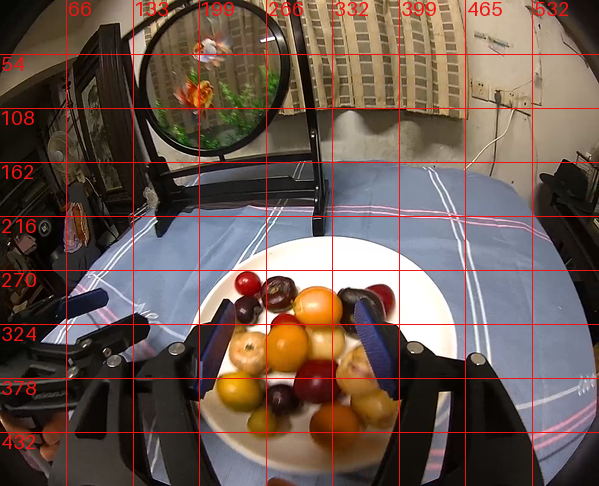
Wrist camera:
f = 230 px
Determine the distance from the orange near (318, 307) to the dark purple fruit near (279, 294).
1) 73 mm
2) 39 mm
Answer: 1
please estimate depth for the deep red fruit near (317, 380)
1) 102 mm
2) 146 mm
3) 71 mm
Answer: 2
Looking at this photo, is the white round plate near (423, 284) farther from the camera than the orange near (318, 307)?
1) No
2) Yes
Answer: 2
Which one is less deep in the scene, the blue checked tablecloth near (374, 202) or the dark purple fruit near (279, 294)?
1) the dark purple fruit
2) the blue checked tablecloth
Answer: 1
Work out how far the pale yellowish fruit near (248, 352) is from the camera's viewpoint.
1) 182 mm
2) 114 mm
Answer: 1
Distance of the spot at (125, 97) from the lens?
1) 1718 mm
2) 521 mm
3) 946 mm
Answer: 3
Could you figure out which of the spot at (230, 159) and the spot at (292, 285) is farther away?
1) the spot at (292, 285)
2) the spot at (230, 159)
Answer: 2
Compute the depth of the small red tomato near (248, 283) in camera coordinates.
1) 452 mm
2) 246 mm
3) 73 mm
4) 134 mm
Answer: 2
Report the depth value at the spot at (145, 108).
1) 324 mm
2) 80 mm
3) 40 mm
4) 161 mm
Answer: 1
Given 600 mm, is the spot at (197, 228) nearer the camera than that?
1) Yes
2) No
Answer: 1
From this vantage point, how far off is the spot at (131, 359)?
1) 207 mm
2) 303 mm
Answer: 1
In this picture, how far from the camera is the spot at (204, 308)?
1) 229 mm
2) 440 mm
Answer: 1
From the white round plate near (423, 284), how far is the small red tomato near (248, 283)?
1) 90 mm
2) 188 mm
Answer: 2
